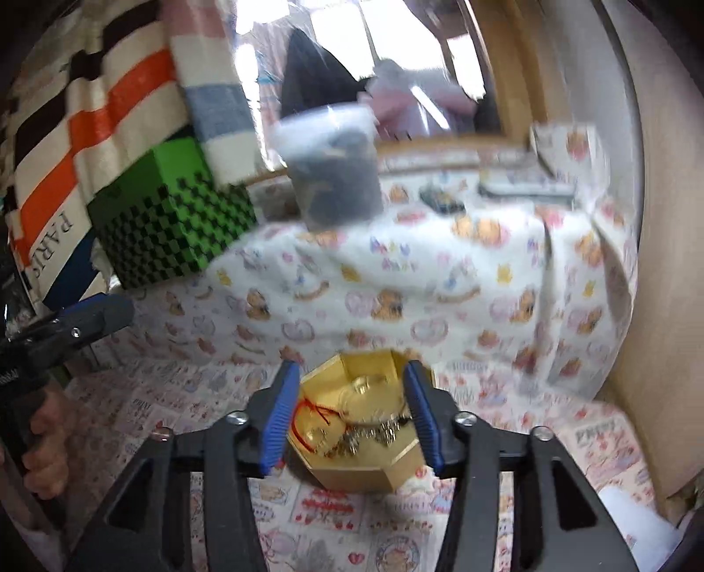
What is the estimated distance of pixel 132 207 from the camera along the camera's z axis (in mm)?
197

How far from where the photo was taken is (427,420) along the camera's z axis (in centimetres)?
7.9

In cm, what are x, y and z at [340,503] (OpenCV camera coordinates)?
(-0.8, 15.1, 15.5)

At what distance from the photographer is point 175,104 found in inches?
9.33

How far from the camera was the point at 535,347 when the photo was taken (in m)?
0.231

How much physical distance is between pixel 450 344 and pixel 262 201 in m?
0.284

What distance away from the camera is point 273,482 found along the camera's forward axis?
176mm

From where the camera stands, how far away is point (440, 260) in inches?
7.94

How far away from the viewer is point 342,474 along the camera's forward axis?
14.4 centimetres

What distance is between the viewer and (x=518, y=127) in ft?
0.825

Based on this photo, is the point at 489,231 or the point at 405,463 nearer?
the point at 405,463

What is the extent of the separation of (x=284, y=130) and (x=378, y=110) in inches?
7.88

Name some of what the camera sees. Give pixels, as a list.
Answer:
- wall (660, 263)

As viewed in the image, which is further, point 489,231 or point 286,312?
point 286,312

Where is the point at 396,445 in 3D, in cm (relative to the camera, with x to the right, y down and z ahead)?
(3.5, 11.6, 18.7)

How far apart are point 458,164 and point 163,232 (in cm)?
32.0

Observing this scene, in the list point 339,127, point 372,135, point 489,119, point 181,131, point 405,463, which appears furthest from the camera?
point 489,119

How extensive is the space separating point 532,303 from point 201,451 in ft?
0.861
